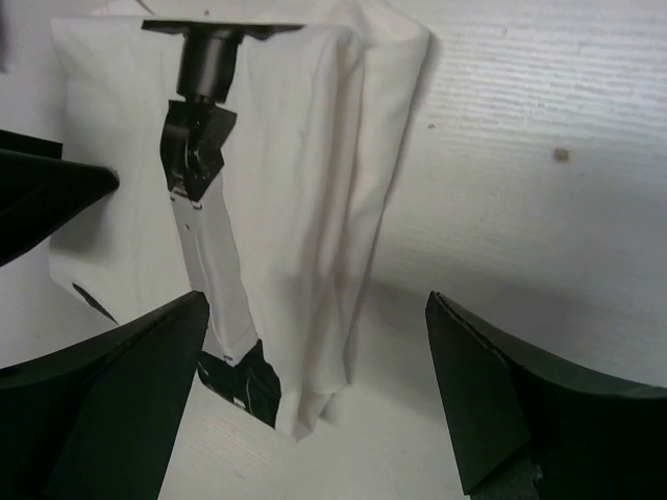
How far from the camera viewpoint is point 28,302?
1.461 feet

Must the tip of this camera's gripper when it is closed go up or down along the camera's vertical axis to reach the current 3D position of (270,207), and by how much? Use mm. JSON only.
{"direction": "up", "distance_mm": 40}

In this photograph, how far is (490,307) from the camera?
0.622 ft

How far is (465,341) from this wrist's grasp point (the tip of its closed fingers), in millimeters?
59

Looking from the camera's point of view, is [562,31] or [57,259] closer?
[562,31]

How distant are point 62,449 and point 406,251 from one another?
6.41 inches

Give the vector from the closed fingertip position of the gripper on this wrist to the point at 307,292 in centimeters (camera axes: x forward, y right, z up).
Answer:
(5.2, -0.6, -0.1)

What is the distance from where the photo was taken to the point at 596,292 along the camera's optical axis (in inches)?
6.54

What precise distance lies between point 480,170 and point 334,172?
0.066 meters

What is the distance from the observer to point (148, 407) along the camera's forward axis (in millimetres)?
102

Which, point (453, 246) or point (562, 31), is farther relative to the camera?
point (453, 246)

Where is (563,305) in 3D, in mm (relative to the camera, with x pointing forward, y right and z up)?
(174, 98, -21)

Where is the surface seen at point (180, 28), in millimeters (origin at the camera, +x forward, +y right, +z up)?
(223, -84, 126)

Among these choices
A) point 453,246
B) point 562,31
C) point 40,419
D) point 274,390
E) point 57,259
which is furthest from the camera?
point 57,259

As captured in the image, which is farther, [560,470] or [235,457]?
[235,457]

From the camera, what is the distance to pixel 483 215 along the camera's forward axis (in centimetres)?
18.3

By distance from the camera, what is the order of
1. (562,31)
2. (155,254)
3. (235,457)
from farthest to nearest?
1. (235,457)
2. (155,254)
3. (562,31)

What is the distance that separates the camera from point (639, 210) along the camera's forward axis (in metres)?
0.153

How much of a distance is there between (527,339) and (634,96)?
0.345 ft

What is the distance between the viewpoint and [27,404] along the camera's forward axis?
0.062 meters

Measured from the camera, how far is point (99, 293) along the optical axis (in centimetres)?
28.2

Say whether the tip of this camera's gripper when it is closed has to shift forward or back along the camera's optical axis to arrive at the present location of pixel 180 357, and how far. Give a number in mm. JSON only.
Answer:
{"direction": "back", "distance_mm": 25}

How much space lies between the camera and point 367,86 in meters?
0.187

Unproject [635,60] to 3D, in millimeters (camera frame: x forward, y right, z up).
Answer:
(145, 108, 70)

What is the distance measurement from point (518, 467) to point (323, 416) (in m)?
0.194

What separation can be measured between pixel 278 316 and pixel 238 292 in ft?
0.105

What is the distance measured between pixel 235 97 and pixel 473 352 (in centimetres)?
16.9
